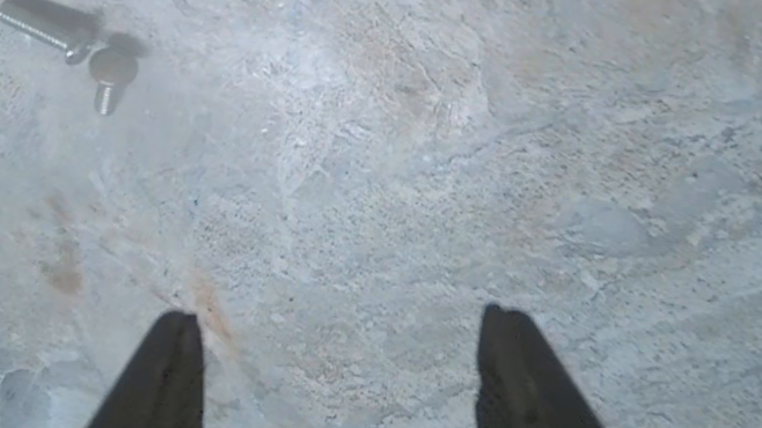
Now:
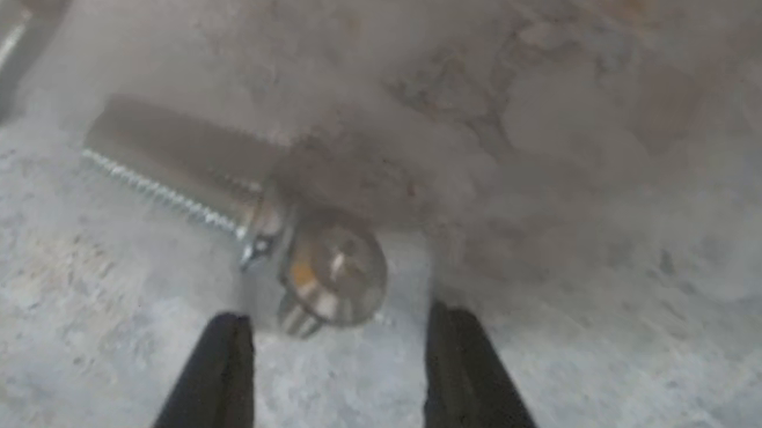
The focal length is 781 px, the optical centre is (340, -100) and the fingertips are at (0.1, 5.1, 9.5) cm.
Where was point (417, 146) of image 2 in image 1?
[149, 9]
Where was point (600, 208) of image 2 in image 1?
[235, 38]
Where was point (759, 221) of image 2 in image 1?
[307, 40]
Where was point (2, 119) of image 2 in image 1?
out of view
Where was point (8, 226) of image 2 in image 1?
out of view
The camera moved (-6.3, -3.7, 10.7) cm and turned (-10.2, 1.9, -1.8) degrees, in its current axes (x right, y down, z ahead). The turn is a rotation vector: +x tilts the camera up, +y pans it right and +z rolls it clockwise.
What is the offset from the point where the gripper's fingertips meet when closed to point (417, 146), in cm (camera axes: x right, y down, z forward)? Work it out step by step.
In image 1: (149, 9)
Lens distortion: small
Without the rotation = (149, 9) rotated by (10.2, -1.9, 1.8) degrees = (122, -137)
Shift in x = 122 - 417 = -295 px
Pixels from centre = 122 - 340 = -218 px
Depth = (focal length * move right - pixels from centre * move ahead) / shift = (781 * (-6.3) - (-218) * 10.7) / (-295) = (-4920.3 - (-2332.6)) / (-295) = -2587.7 / (-295) = 8.8 cm
Right of the camera: about 0.9 cm
Down from the camera: about 2.6 cm
Offset = (right, down, depth) - fingertips = (0.9, 2.6, 8.8) - (0.1, 5.1, 9.5) = (0.8, -2.5, -0.7) cm
Would the fingertips close on that exact spot? no
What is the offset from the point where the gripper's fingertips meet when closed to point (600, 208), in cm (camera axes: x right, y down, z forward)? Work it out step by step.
In image 1: (235, 38)
Lens distortion: small
Without the rotation = (235, 38) rotated by (10.2, -1.9, 1.8) degrees = (208, -106)
Shift in x = 208 - 600 = -392 px
Pixels from centre = 208 - 340 = -132 px
Depth = (focal length * move right - pixels from centre * move ahead) / shift = (781 * (-6.3) - (-132) * 10.7) / (-392) = (-4920.3 - (-1412.4)) / (-392) = -3507.9 / (-392) = 8.9 cm
Right of the camera: about 3.0 cm
Down from the camera: about 3.3 cm
Offset = (right, down, depth) - fingertips = (3.0, 3.3, 8.9) - (0.1, 5.1, 9.5) = (2.9, -1.8, -0.6) cm
Would the fingertips close on that exact spot? no
